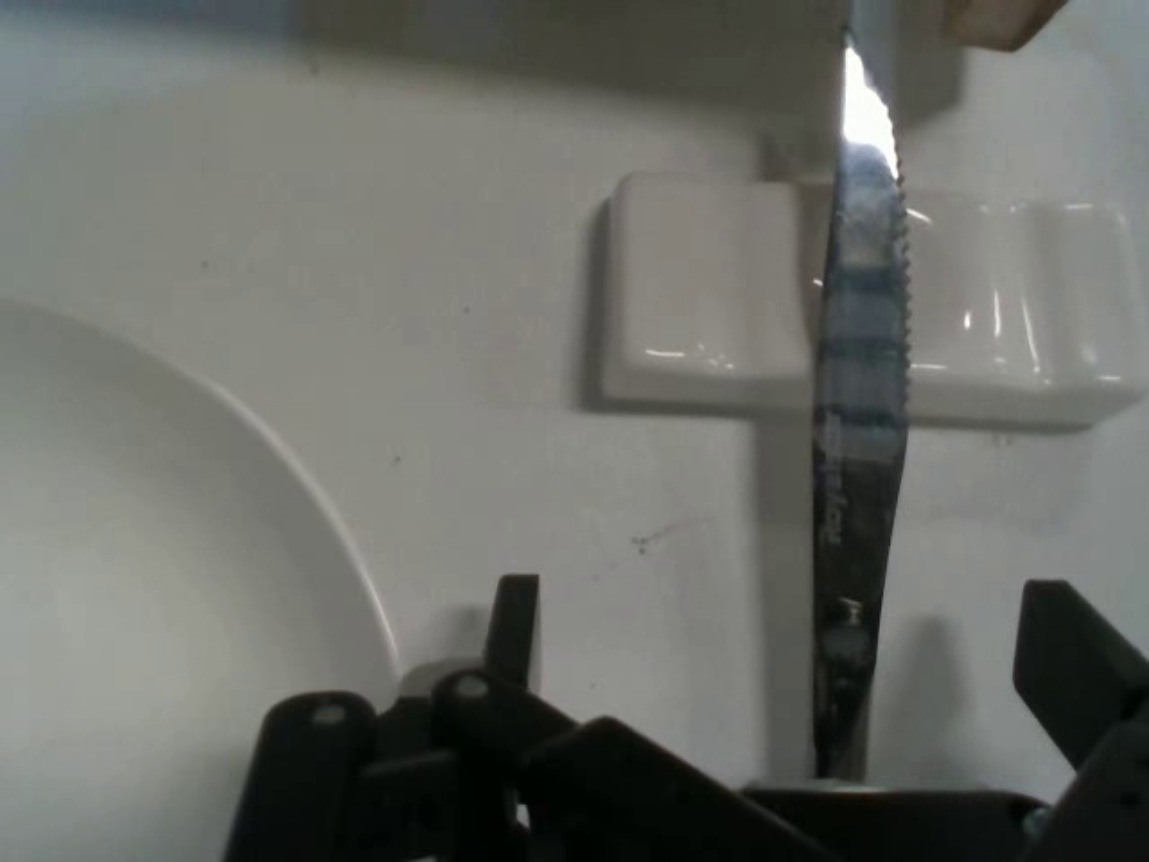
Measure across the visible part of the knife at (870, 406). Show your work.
Physical size ≈ 1.7 cm
Endpoints: (813, 405), (905, 407)
Size in pixels = sqrt((905 - 813)^2 + (407 - 405)^2) = 92 px
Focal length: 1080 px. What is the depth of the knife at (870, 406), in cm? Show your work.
Distance from the camera = focal length * physical size / size in pixels = 1080 * 1.7 / 92 = 20.0 cm
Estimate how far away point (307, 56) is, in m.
0.23
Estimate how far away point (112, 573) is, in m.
0.19
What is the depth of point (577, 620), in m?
0.20
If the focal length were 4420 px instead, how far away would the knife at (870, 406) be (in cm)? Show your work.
Distance from the camera = focal length * physical size / size in pixels = 4420 * 1.7 / 92 = 81.7 cm
